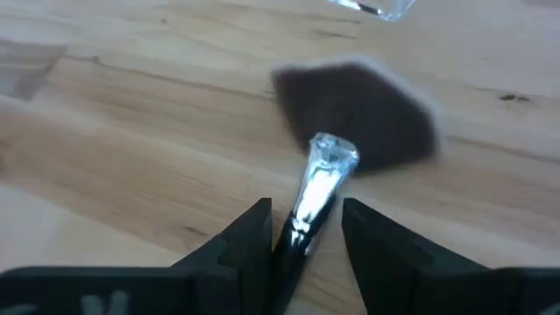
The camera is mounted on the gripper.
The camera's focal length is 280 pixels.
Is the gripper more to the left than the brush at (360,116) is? Yes.
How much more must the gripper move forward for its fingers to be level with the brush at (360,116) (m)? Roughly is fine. Around 0.02 m.
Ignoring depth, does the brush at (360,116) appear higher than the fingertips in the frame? Yes.
